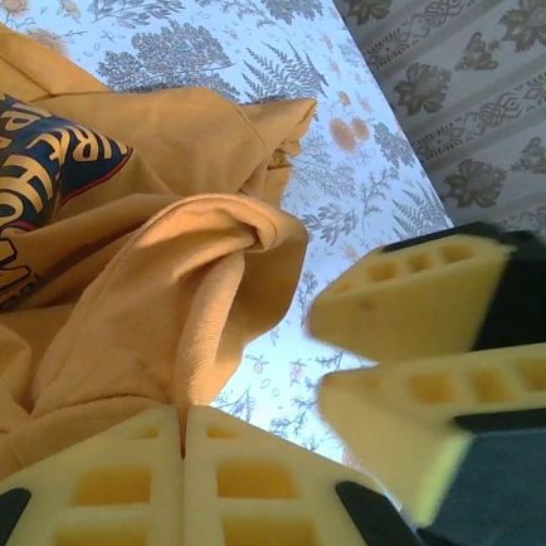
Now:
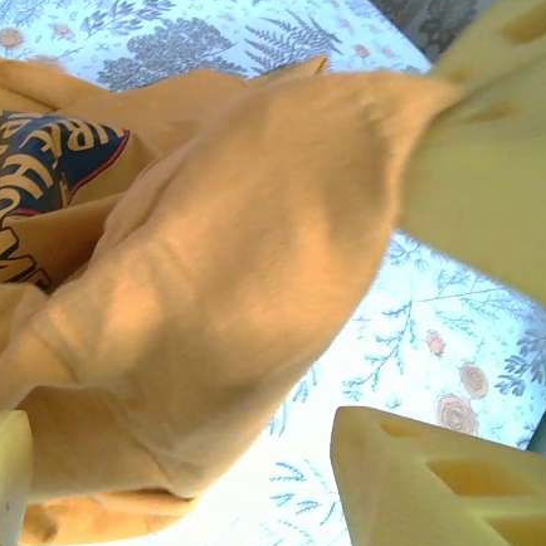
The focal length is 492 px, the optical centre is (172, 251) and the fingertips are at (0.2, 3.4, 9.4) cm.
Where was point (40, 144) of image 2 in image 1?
[49, 150]
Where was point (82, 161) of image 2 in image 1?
[81, 172]
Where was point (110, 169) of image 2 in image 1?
[105, 184]
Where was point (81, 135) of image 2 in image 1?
[87, 146]
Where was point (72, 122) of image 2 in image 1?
[81, 130]
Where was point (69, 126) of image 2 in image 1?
[78, 135]
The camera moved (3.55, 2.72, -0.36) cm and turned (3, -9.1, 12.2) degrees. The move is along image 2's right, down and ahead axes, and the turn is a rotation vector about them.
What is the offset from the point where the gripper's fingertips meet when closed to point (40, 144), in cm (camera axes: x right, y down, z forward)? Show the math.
Match in image 1: (49, 150)
Lens distortion: small
Without the rotation = (49, 150) rotated by (-3, 9.1, -12.2) degrees = (115, 198)
Disparity in x = 115 - 40 = 75 px
Pixels from centre = 115 - 172 = -57 px
Depth = (focal length × move right - pixels from centre × move ahead) / disparity = (492 × 3.55 - (-57) × (-0.36)) / 75 = (1746.6 - 20.52) / 75 = 1726.08 / 75 = 23.0 cm
Right of the camera = (x - centre x) × depth / focal length = (40 - 172) × 23.0 / 492 = -6.2 cm
Down from the camera = (y - centre y) × depth / focal length = (144 - 251) × 23.0 / 492 = -5.0 cm
From the fingertips = (right, down, depth) - fingertips = (-6.2, -5.0, 23.0) - (0.2, 3.4, 9.4) = (-6.4, -8.4, 13.6) cm
Between the fingers? no
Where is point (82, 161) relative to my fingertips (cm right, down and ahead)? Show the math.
Match in image 1: (81, 172)
Lens distortion: small
Without the rotation = (81, 172) rotated by (-3, 9.1, -12.2) degrees = (148, 212)
Disparity in x = 148 - 82 = 66 px
Pixels from centre = 148 - 172 = -24 px
Depth = (focal length × move right - pixels from centre × move ahead) / disparity = (492 × 3.55 - (-24) × (-0.36)) / 66 = (1746.6 - 8.64) / 66 = 1737.96 / 66 = 26.3 cm
Right of the camera = (x - centre x) × depth / focal length = (82 - 172) × 26.3 / 492 = -4.8 cm
Down from the camera = (y - centre y) × depth / focal length = (161 - 251) × 26.3 / 492 = -4.8 cm
From the fingertips = (right, down, depth) - fingertips = (-4.8, -4.8, 26.3) - (0.2, 3.4, 9.4) = (-5.0, -8.2, 16.9) cm
Between the fingers? no
